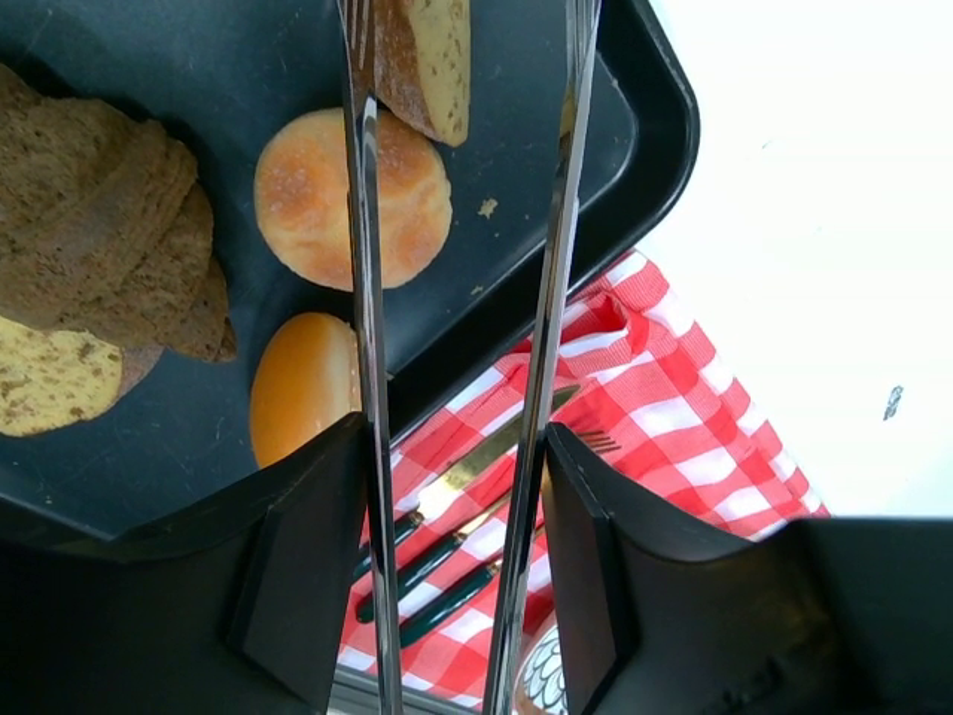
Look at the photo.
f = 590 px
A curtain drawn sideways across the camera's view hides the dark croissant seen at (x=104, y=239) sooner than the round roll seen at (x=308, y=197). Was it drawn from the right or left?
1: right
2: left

2: left

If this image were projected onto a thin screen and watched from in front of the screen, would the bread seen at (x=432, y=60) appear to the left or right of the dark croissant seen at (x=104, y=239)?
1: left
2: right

2: right

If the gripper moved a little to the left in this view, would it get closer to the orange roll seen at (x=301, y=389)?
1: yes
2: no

1: yes

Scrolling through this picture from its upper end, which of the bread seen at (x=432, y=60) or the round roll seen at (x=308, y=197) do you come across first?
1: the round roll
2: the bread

2: the bread

